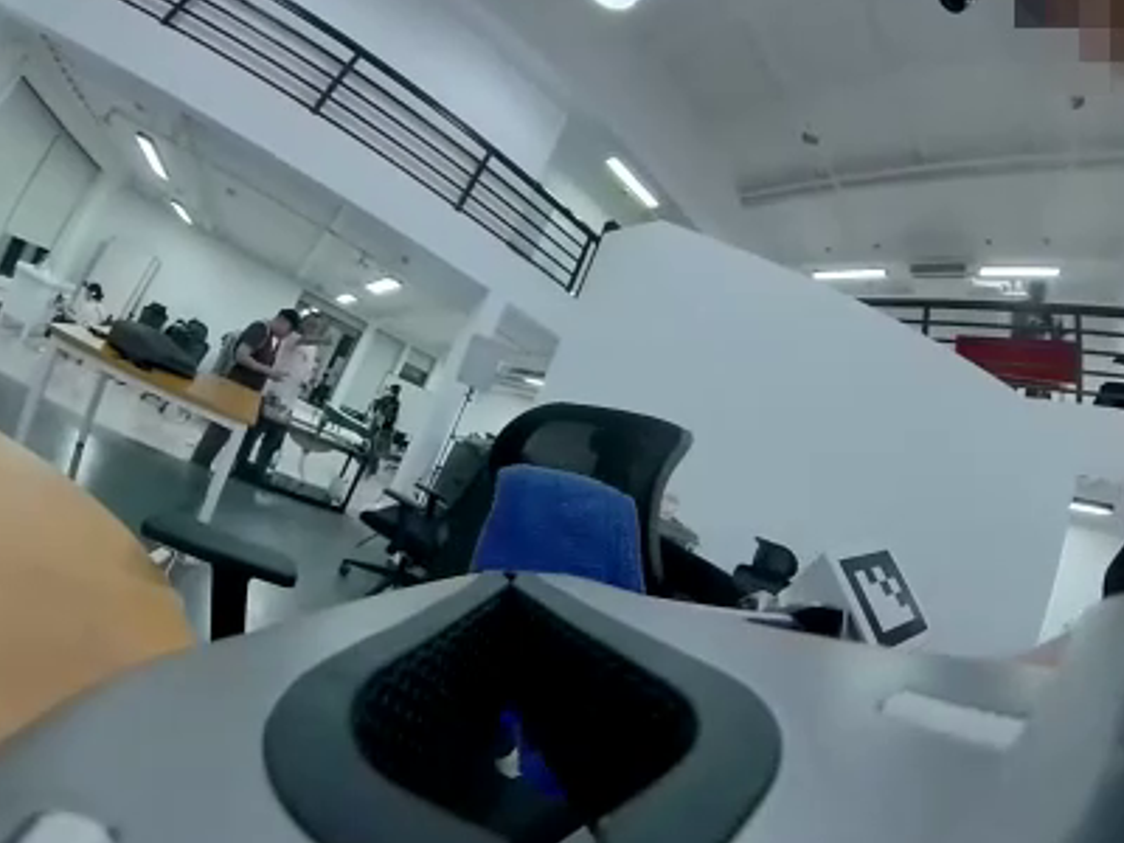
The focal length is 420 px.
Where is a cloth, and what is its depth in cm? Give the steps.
Location: (563, 524)
Endpoints: (486, 516), (640, 535)
Size in the image = √((640 − 486)² + (535 − 516)²) = 155 px
Real size ≈ 8.3 cm
Distance from the camera = focal length × real size ÷ size in the image = 420 × 8.3 ÷ 155 = 22.5 cm
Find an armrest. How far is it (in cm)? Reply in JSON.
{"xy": [226, 546], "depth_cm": 55.4}
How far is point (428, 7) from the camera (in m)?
3.480
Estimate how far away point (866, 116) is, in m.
3.567
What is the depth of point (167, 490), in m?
2.130
